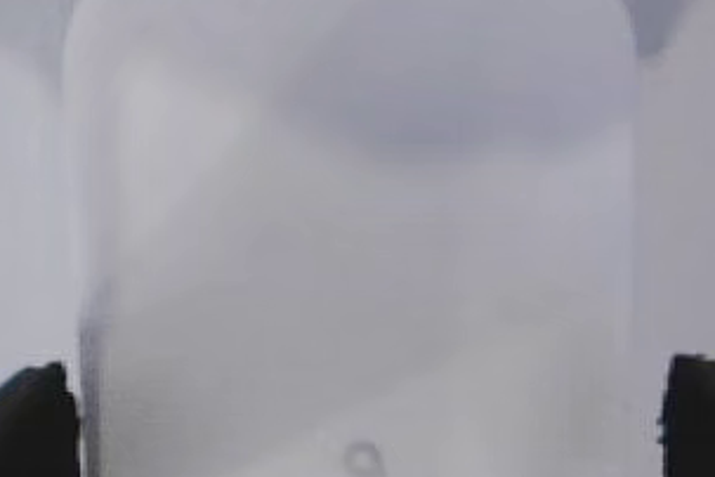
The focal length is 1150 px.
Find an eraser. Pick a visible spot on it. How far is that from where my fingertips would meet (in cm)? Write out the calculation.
Where the fingertips would meet: at (369, 435), depth: about 12.1 cm
Eraser: at (352, 216), depth: about 12.9 cm
Ahead = object depth - fingertip depth = 12.9 - 12.1 = 0.8 cm
Right of the fingertips: about -0.2 cm
Down from the fingertips: about -2.3 cm
Straight-line distance = sqrt(ahead^2 + right^2 + down^2) = sqrt(0.8^2 + (-0.2)^2 + (-2.3)^2) = 2.4 cm
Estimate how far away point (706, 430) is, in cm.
10.6
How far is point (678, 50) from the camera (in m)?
0.167
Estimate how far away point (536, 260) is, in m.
0.132
